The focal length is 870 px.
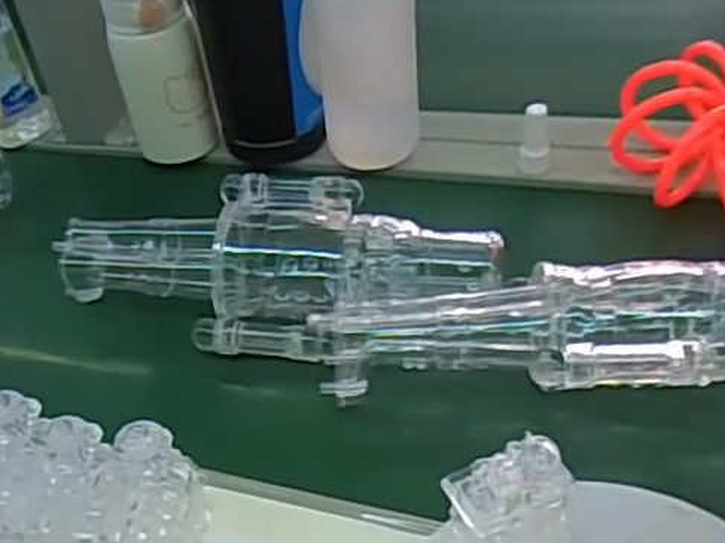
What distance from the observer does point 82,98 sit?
743 mm

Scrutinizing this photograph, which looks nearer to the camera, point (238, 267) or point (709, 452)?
point (709, 452)

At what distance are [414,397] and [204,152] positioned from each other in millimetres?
297

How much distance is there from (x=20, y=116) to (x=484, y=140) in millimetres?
410

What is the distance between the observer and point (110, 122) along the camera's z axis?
0.758m

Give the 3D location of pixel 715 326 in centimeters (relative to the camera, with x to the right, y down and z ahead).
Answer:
(17.8, 3.0, 47.8)

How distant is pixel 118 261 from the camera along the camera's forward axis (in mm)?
607

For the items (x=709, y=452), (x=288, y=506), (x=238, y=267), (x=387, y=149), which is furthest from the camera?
(x=387, y=149)

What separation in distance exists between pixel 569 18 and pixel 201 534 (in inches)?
31.62

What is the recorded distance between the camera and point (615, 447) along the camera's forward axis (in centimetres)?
54.3

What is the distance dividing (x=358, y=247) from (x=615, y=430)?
0.189 m

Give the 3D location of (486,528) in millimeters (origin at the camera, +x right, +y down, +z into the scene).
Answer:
(55, 117, 397)

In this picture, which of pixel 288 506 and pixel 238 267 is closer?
pixel 288 506

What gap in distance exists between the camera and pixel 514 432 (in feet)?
1.855

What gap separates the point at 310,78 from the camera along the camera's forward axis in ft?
2.221

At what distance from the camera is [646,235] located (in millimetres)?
636

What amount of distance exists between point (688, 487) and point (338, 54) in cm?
37.0

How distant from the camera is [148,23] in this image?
0.652 meters

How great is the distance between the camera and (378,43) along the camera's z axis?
0.645 m

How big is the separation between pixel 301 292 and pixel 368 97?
0.164m

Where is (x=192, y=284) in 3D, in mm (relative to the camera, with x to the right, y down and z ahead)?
(-119, 9, 598)

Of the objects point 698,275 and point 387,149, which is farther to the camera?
point 387,149

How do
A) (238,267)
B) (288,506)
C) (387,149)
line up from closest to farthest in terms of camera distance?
(288,506) < (238,267) < (387,149)
